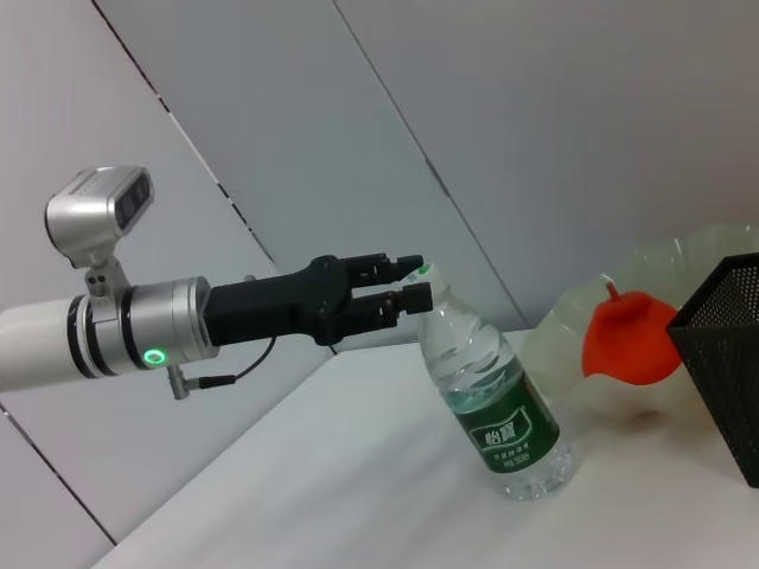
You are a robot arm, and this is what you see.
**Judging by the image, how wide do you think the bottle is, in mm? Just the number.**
57

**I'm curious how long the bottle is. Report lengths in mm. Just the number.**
183

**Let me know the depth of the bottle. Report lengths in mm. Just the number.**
476

